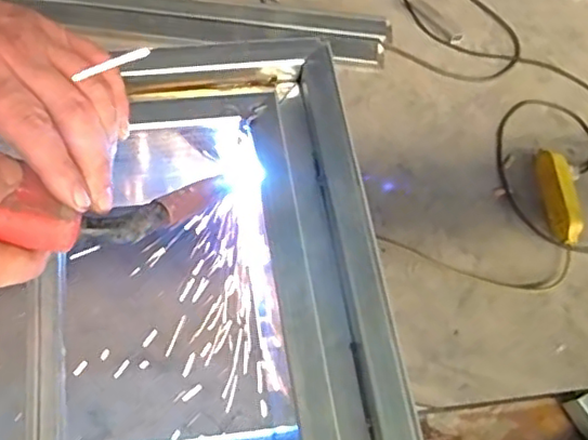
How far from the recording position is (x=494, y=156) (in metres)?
1.296

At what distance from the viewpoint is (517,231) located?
1.240 meters

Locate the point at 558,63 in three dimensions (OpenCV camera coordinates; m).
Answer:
(0.569, -0.341, 1.434)

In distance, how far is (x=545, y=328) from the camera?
116.1 centimetres

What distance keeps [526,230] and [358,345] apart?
3.259ft

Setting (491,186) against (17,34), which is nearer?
(17,34)

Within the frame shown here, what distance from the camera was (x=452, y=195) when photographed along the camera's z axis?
4.170 feet

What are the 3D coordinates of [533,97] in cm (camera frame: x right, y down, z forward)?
(50.8, -26.2, 140.7)

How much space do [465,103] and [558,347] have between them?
519 millimetres

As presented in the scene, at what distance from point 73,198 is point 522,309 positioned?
1029 millimetres

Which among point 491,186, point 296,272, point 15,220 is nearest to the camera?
point 15,220

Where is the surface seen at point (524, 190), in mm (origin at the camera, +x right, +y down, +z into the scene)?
(448, -57, 1285)

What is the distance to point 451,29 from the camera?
1.438m

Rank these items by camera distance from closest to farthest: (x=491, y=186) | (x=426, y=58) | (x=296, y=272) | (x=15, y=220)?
(x=15, y=220) → (x=296, y=272) → (x=491, y=186) → (x=426, y=58)

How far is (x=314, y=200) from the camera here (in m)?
0.368

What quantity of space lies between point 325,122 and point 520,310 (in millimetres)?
916

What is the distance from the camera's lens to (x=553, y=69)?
1424mm

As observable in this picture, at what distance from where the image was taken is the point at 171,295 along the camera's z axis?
3.581 feet

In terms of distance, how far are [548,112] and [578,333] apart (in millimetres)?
475

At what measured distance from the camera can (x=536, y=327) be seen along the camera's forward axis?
1.161 meters

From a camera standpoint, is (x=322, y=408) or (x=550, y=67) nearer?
(x=322, y=408)

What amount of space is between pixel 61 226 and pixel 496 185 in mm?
1102

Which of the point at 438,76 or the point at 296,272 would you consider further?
the point at 438,76
